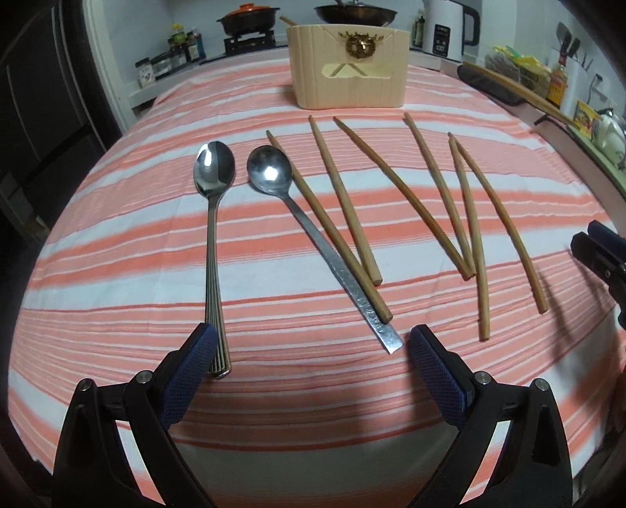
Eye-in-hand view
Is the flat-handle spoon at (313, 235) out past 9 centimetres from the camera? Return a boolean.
true

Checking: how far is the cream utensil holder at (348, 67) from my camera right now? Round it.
23 centimetres

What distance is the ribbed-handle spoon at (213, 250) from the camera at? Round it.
15 centimetres

